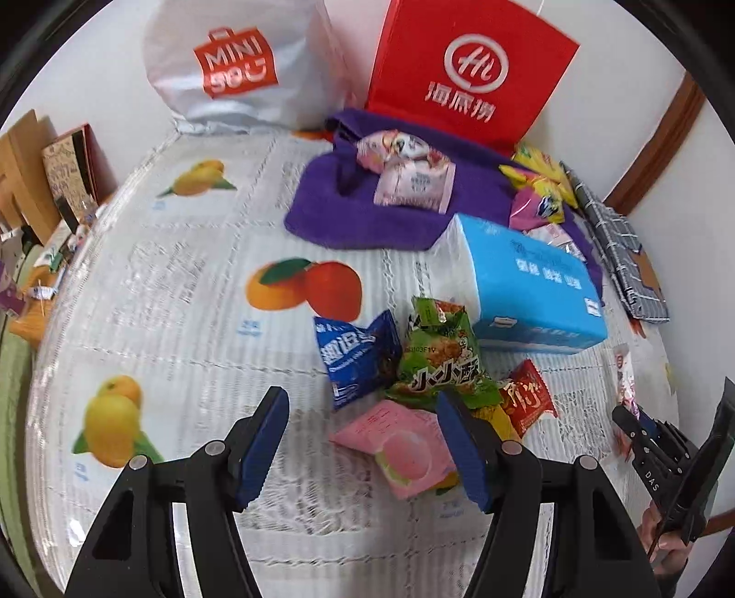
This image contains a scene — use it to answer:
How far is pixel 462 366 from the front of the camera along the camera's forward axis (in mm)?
148

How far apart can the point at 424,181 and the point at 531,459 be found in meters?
0.236

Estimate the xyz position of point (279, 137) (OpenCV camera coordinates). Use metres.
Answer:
(-0.104, -0.226, 0.288)

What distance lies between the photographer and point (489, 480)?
0.063 metres

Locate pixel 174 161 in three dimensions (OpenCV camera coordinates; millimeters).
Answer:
(-222, -187, 240)

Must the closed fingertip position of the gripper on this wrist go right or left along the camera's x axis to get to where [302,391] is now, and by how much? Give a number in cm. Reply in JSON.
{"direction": "left", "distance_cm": 3.6}

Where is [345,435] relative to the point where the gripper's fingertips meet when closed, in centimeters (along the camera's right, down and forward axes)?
(-0.8, 2.5, 0.7)

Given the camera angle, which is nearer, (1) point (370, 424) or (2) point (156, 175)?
(1) point (370, 424)

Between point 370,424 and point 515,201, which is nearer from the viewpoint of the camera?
point 370,424

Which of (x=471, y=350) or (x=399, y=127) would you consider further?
(x=399, y=127)

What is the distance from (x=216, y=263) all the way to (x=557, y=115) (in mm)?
635

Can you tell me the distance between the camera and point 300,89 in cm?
24.0

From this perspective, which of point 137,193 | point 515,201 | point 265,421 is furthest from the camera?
point 515,201

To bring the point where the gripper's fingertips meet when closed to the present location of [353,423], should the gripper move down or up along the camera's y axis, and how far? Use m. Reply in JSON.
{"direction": "down", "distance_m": 0.018}

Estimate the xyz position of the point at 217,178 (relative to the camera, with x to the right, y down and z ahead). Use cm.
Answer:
(-14.9, -14.5, 23.6)

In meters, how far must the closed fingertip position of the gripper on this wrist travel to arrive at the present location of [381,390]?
0.047

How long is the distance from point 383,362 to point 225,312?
110mm

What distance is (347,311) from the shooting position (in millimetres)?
197

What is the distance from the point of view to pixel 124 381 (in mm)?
136

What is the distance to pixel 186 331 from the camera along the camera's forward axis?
6.45 inches

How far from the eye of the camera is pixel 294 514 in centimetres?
12.6

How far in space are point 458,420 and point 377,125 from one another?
0.359 meters

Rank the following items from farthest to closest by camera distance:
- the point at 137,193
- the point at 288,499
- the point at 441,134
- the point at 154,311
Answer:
the point at 441,134
the point at 137,193
the point at 154,311
the point at 288,499

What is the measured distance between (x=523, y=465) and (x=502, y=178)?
1.351 feet

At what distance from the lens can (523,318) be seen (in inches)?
6.21

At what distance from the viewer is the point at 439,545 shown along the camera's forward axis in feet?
0.427

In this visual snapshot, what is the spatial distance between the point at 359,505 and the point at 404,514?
0.028 m
